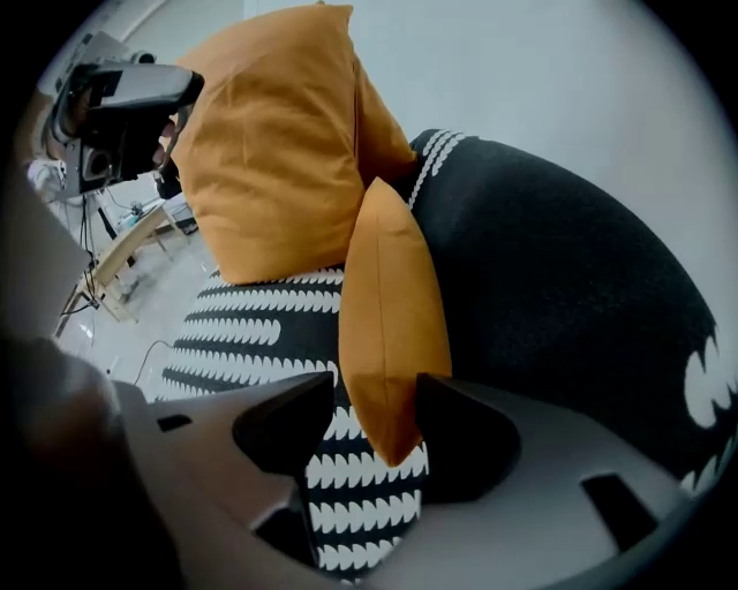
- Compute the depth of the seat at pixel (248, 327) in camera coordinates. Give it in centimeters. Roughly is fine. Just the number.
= 25
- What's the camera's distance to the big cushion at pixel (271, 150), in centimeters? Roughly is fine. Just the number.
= 18
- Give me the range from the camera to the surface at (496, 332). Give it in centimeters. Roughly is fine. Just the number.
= 15
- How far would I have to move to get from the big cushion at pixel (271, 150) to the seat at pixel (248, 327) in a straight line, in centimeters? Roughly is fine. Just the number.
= 27
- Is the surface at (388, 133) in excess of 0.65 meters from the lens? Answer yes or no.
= no
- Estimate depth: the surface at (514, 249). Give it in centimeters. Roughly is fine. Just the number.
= 14
